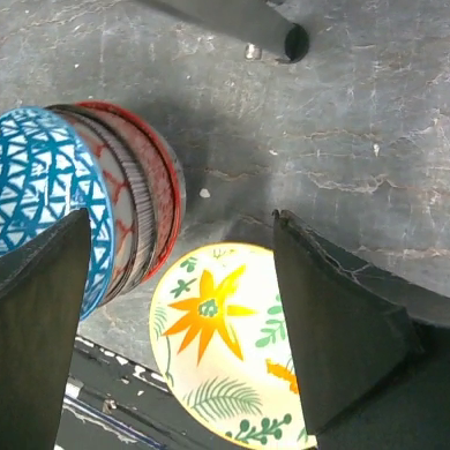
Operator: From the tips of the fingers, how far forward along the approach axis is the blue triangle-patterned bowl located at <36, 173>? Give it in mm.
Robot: 92 mm
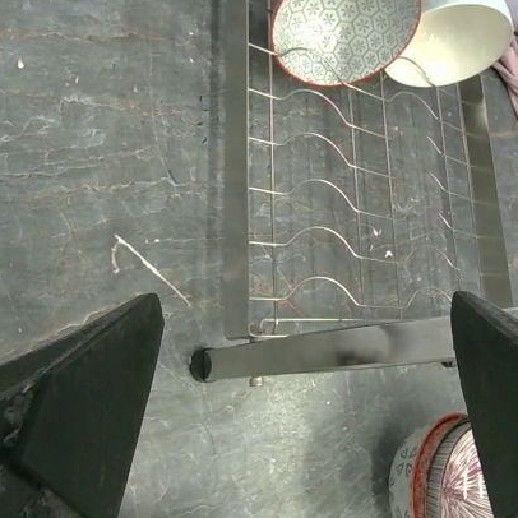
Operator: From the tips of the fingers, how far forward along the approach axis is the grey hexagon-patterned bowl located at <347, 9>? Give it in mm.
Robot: 329 mm
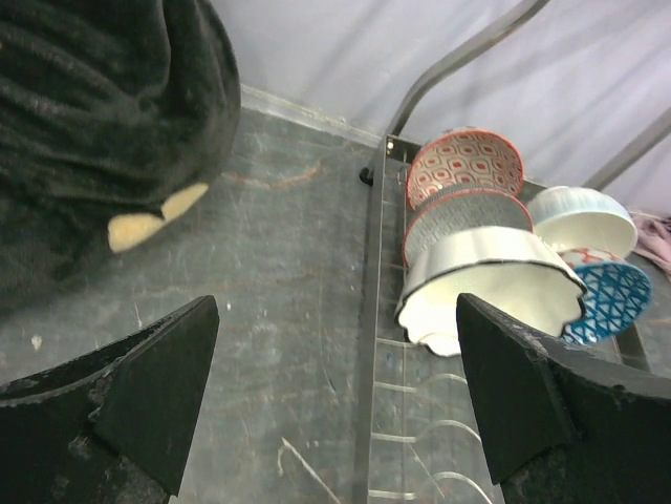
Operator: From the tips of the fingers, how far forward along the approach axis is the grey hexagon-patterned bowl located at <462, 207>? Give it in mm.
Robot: 170 mm
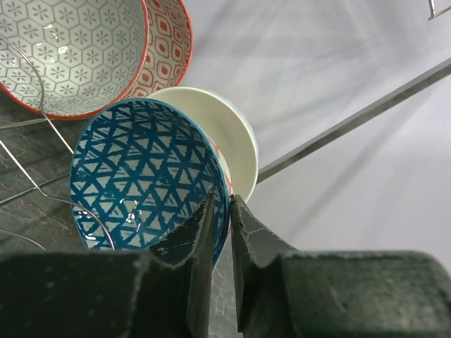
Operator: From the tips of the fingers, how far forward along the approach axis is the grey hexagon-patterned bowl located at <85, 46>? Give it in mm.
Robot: 133 mm
